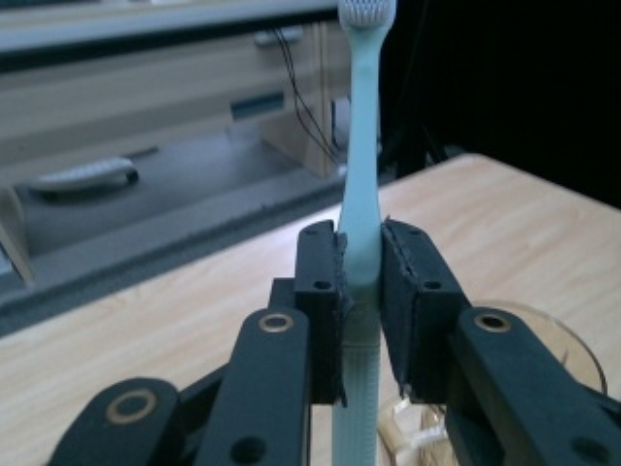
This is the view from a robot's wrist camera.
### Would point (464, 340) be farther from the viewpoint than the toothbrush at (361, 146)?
No.

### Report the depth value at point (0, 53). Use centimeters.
87.4 cm.

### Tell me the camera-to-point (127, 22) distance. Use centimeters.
105.5 cm.

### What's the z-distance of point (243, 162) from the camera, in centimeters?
212.1 cm.

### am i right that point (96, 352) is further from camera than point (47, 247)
No.

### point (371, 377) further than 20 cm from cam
No.

